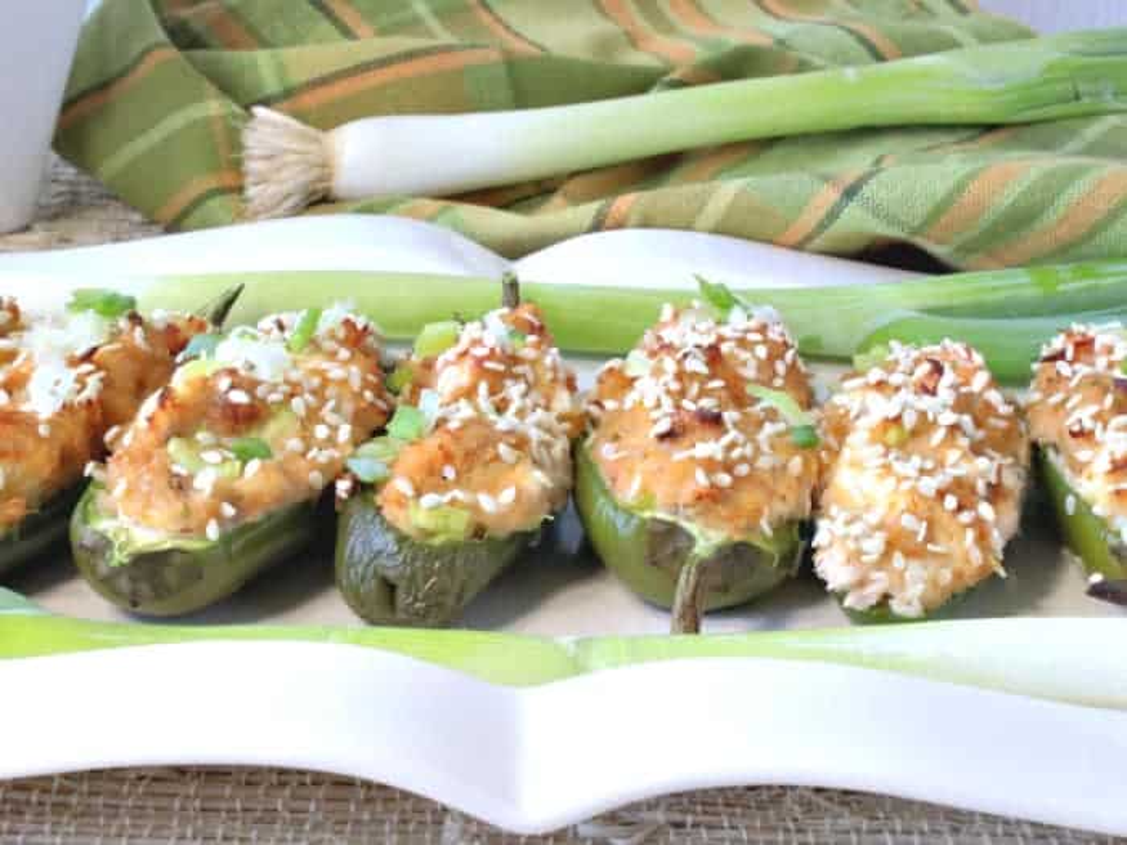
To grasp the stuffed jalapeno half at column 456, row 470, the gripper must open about 1.1 inches.
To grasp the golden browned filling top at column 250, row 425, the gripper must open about 1.1 inches.
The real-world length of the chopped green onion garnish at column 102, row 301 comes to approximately 0.4 inches.
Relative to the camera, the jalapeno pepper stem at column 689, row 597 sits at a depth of 12.4 inches.
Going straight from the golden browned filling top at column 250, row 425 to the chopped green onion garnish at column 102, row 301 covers 1.8 inches.
